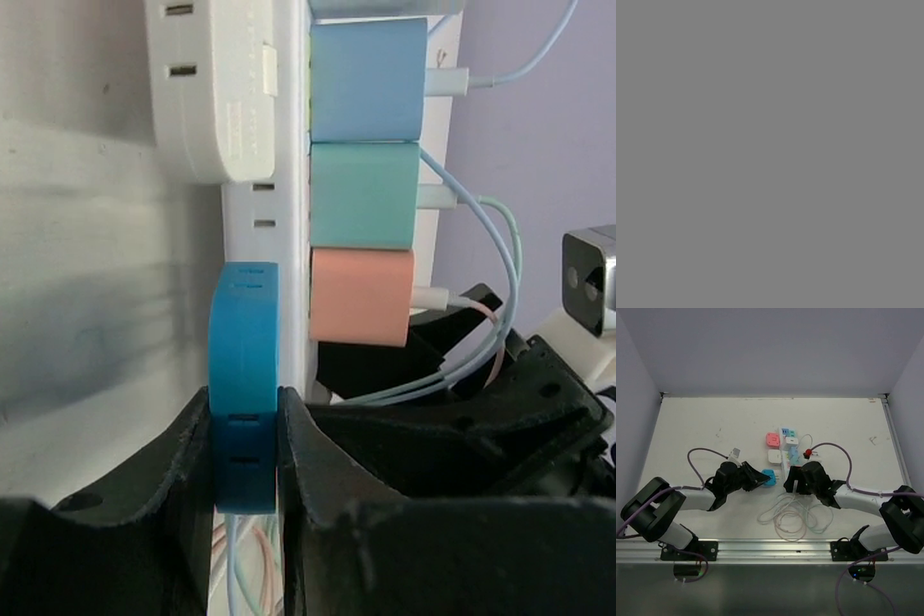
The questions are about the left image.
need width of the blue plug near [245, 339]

Around 0.6 inches, I'd say.

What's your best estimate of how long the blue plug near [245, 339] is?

2.7 inches or so.

